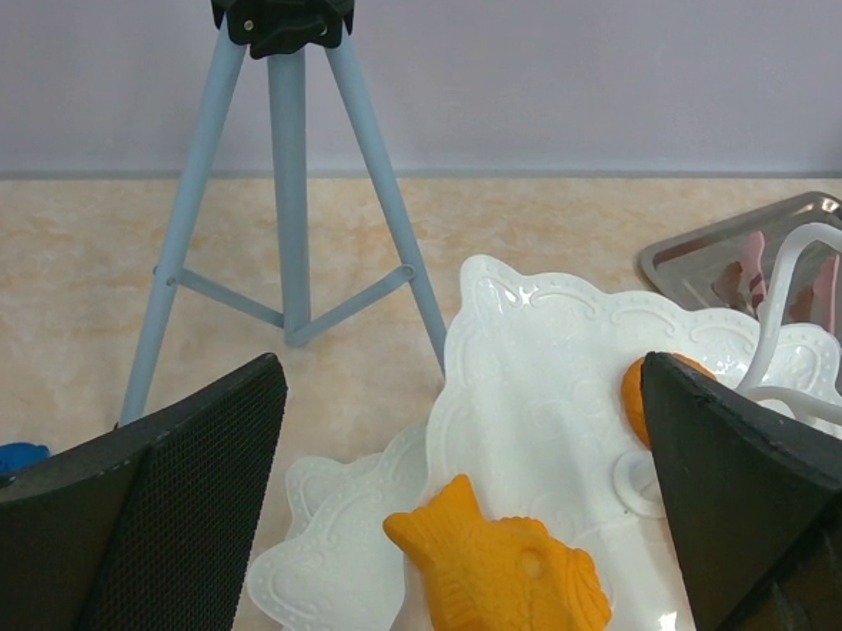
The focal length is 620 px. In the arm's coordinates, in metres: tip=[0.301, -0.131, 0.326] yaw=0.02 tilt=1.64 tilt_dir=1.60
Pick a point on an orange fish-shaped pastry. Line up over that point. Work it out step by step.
Orange fish-shaped pastry: pixel (508, 581)
Spot straight below the gripper: (434, 464)
Offset right in the image: about 0.019 m
Offset up in the image: about -0.034 m
Image right, in the arm's axes = (cos(yaw), sin(yaw)) = (cos(0.02), sin(0.02)) = (1.000, 0.020)
Image up, in the arm's axes = (-sin(yaw), cos(yaw)) = (-0.020, 1.000)
Move = offset right * image right + offset up * image up = 0.019 * (1.000, 0.020) + (-0.034) * (-0.020, 1.000) = (0.020, -0.034) m
New position = tip + move = (0.301, -0.131) + (0.020, -0.034) = (0.321, -0.165) m
Distance to move = sqrt(0.020^2 + (-0.034)^2) = 0.039 m
Lined up before the move (within 0.02 m)? 0.039 >= 0.02, so no
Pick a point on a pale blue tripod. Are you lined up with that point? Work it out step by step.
Pale blue tripod: pixel (311, 20)
Spot straight below the gripper: (434, 464)
Offset right in the image: about -0.069 m
Offset up in the image: about 0.190 m
Image right, in the arm's axes = (cos(yaw), sin(yaw)) = (cos(0.02), sin(0.02)) = (1.000, 0.020)
Image up, in the arm's axes = (-sin(yaw), cos(yaw)) = (-0.020, 1.000)
Move = offset right * image right + offset up * image up = -0.069 * (1.000, 0.020) + 0.190 * (-0.020, 1.000) = (-0.073, 0.189) m
New position = tip + move = (0.301, -0.131) + (-0.073, 0.189) = (0.228, 0.058) m
Distance to move = sqrt((-0.073)^2 + 0.189^2) = 0.203 m
Lined up (within 0.02 m)? 0.203 >= 0.02, so no
